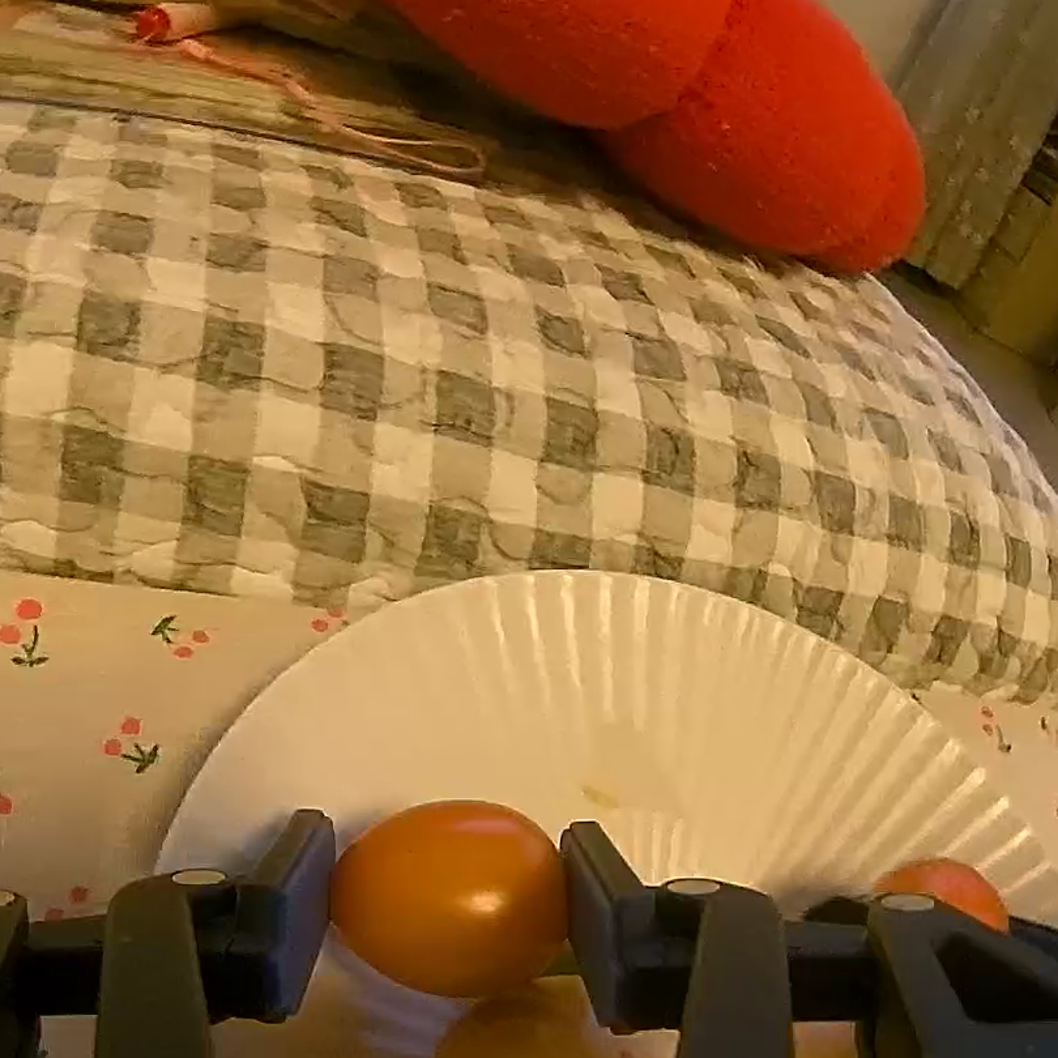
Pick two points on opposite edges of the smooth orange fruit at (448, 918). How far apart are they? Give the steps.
True span ≈ 3.0 cm
Edges: (448, 801), (448, 995)
Span in pixels = 995 − 801 = 194 px
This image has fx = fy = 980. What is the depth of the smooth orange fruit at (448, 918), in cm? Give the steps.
Depth = focal length × true span / span in pixels = 980 × 3.0 / 194 = 15.2 cm
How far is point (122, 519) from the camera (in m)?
0.224
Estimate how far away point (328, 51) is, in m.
0.369
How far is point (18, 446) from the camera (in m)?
0.209
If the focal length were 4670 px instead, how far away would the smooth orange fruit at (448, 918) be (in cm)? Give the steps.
Depth = focal length × true span / span in pixels = 4670 × 3.0 / 194 = 72.2 cm
